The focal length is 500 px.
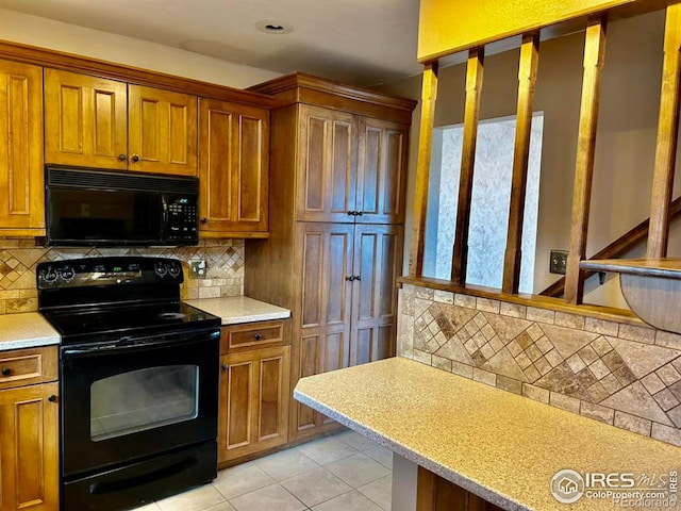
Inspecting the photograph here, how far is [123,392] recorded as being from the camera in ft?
7.84

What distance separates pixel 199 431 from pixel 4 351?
3.32 ft

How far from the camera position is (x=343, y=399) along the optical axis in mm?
1566

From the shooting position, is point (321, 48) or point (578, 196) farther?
point (321, 48)

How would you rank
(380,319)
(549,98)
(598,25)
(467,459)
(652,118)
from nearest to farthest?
1. (467,459)
2. (598,25)
3. (652,118)
4. (549,98)
5. (380,319)

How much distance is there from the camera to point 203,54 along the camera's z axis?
3090 mm

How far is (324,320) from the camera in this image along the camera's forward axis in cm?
314

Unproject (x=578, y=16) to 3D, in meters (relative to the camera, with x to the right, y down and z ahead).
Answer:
(0.72, -0.72, 1.50)

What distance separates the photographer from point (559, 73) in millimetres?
2566

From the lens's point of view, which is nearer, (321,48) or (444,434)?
(444,434)

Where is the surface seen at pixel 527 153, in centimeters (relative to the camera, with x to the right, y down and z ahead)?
(62, -34, 166)

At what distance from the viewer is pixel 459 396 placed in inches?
63.6

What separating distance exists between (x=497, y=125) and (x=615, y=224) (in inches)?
68.1

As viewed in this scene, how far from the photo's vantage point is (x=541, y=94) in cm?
265

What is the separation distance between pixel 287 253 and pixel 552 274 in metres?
1.48

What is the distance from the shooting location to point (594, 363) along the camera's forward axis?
144cm

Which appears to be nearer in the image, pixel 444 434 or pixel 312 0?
pixel 444 434

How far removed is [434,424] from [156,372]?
1.60m

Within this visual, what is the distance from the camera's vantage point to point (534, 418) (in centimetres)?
145

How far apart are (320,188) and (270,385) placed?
3.98 feet

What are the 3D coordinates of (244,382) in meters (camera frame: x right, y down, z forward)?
(-0.55, 0.72, 2.83)

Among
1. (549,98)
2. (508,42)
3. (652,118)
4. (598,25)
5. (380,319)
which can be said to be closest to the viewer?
(598,25)

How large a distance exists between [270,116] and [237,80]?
42 cm
